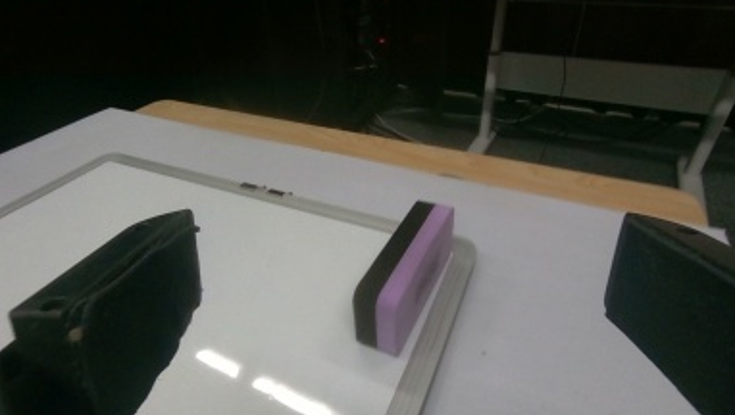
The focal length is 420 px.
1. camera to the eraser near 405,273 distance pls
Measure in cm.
25.1cm.
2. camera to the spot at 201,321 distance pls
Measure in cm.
29.2cm.
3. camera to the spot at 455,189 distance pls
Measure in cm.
43.2cm.
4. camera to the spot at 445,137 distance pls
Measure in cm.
194.6cm.
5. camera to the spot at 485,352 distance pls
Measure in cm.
27.4cm.
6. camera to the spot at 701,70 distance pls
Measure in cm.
139.2cm.
